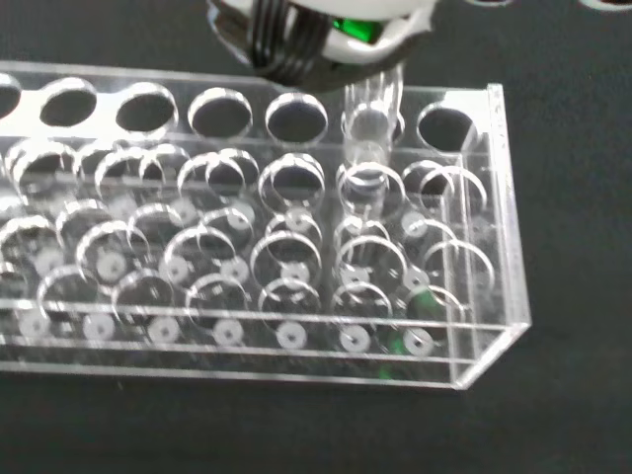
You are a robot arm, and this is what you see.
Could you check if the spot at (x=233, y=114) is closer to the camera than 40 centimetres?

yep

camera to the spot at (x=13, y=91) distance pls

Roughly 27.8 centimetres from the viewpoint.

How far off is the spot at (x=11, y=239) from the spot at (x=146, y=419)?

Around 9.3 centimetres.

